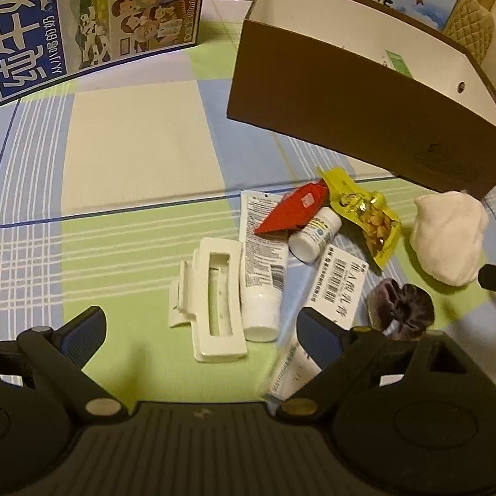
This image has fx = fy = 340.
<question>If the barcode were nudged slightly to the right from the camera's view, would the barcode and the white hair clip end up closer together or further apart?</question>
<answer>further apart</answer>
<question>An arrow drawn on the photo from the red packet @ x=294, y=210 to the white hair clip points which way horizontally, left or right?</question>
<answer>left</answer>
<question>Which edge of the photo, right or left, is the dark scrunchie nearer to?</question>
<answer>right</answer>
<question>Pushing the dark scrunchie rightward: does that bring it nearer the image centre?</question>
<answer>no</answer>
